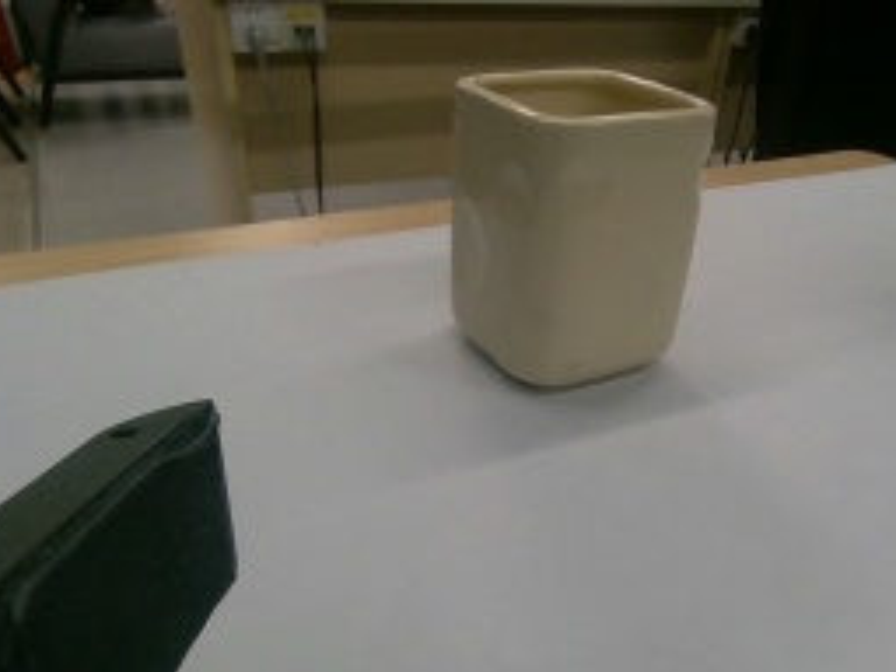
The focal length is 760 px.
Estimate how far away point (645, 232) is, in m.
0.281
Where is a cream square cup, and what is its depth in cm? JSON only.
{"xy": [579, 141], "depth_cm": 24.8}
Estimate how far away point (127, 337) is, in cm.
32.9
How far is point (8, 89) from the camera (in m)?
3.416
